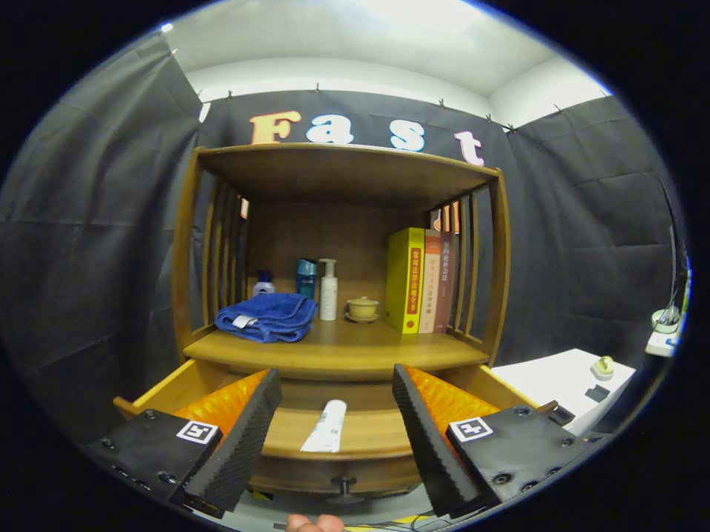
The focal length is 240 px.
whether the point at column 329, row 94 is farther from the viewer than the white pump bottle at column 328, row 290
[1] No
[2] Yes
2
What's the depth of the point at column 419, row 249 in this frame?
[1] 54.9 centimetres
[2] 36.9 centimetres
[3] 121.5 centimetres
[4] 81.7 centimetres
1
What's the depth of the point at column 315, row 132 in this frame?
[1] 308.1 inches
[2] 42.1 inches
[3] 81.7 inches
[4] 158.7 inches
2
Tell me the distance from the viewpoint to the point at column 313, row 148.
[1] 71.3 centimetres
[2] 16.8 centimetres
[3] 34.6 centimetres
3
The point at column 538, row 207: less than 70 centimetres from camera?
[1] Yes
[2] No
2
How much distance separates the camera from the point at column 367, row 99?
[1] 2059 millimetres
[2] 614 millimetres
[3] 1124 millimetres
3
